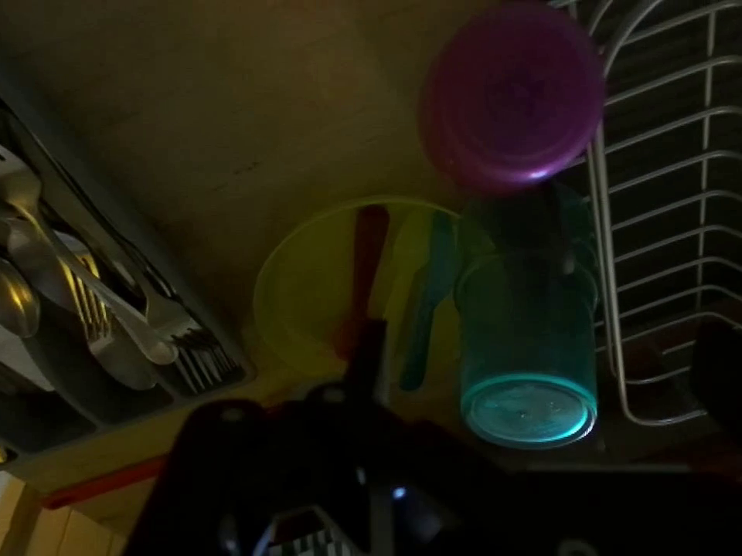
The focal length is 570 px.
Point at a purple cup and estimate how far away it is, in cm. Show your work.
Location: (515, 86)
Edge pixels: (451, 40), (572, 160)
Size in the image = sqrt((572 - 451)^2 + (160 - 40)^2) = 170 px
Physical size: about 5.6 cm
Distance from the camera = focal length * physical size / size in the image = 570 * 5.6 / 170 = 18.8 cm
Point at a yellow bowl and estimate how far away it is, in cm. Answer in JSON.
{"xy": [301, 298], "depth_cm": 42.7}
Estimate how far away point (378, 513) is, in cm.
9.8
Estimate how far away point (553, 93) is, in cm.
18.4
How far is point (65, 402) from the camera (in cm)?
43.0
